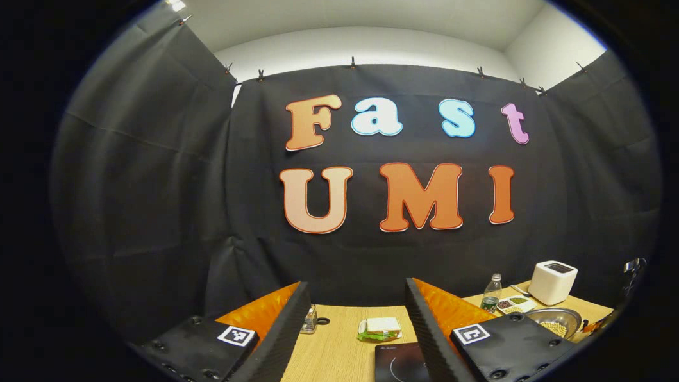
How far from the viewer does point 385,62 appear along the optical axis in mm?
1049

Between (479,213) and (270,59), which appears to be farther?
(270,59)

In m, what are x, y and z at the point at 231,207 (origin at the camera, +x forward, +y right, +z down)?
(0.859, -0.502, 0.085)

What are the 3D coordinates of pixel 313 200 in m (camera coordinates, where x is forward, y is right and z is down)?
(0.859, -0.109, 0.048)

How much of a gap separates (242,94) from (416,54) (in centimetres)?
117.6

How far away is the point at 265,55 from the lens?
1.18 metres

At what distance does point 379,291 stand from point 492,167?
33.16 inches

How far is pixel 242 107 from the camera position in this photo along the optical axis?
0.97 m

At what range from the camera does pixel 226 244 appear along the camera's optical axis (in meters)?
0.78

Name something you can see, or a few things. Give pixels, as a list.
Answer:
- cooktop (406, 374)
- pot (556, 323)

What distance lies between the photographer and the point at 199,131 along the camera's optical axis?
2.255 ft

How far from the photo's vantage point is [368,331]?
0.49 meters

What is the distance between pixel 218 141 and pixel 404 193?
88.9cm

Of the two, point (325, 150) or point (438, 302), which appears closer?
point (438, 302)

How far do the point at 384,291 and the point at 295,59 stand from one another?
1638 mm

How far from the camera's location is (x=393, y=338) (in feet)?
1.51

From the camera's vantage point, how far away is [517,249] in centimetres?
70.3

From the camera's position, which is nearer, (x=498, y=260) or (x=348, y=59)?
(x=498, y=260)
